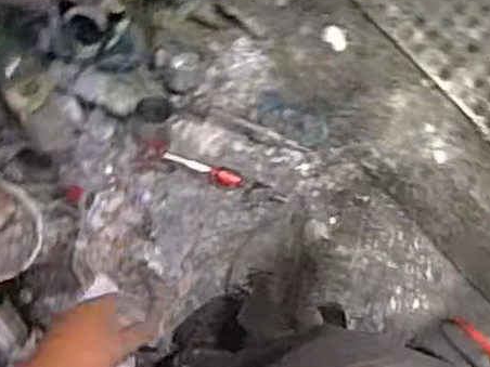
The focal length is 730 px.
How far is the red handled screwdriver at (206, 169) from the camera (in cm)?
139.9
